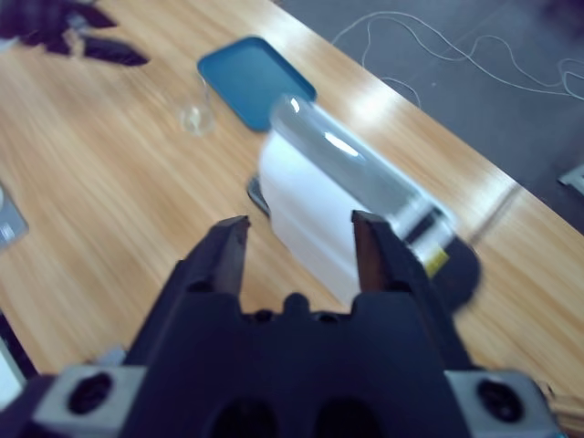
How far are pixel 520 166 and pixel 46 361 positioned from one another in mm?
1973

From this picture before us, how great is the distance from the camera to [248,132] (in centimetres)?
52.5

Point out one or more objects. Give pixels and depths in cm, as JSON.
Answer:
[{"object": "white coffee machine", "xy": [334, 213], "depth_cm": 26.0}]

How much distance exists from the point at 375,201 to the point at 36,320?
50.3cm

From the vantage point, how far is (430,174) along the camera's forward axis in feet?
1.700

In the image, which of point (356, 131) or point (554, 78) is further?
point (554, 78)

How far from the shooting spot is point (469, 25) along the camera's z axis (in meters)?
1.855

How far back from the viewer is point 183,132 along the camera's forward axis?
516mm

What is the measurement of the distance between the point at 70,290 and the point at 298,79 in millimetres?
561

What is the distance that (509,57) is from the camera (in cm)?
176.7

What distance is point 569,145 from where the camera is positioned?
153.7cm

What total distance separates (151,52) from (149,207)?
373 mm

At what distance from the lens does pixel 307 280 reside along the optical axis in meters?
0.434

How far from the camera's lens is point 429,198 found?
247 mm

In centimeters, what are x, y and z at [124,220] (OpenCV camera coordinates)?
(-29.0, -1.8, 44.9)

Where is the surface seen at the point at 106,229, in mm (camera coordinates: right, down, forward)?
(-315, -3, 442)
